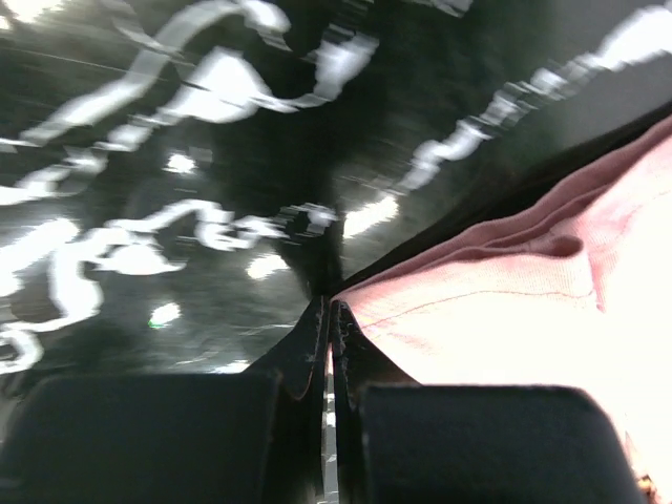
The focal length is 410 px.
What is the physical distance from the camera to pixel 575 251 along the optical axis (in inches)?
5.04

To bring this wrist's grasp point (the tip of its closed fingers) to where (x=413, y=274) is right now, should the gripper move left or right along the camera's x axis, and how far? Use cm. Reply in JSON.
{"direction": "right", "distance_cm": 2.8}

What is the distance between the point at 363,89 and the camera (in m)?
0.103

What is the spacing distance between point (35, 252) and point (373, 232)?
0.104 m

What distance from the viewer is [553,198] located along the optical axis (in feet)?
0.424

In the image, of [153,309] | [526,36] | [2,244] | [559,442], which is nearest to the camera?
[559,442]

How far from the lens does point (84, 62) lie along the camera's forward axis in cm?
9.1

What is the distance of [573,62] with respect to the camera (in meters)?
0.105

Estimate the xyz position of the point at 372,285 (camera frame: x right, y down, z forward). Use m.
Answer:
(0.012, 0.010, 0.145)

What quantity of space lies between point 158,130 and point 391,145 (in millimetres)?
61

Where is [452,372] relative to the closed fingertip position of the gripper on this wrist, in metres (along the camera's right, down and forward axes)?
(0.047, 0.026, 0.010)

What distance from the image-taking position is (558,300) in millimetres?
136

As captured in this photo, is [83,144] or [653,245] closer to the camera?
[83,144]

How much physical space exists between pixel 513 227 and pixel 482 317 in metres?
0.033

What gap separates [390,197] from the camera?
0.125 meters

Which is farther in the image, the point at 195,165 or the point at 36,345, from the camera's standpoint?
the point at 36,345

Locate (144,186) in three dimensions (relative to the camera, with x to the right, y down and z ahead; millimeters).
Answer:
(-53, -19, 112)

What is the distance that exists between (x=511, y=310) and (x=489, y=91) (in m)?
0.073

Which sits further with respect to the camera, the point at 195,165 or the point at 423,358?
the point at 423,358

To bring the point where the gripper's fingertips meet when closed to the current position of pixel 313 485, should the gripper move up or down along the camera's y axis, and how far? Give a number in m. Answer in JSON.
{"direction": "down", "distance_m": 0.024}

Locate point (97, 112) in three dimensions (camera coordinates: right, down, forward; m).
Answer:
(-0.058, -0.035, 0.098)

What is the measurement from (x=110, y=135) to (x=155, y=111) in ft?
0.045

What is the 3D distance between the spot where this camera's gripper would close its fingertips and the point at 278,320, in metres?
0.022

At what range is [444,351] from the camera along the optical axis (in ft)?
0.503

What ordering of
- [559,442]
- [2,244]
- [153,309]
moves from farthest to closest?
[153,309] > [2,244] > [559,442]

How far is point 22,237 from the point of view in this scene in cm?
11.8

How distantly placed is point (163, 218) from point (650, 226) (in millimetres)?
151
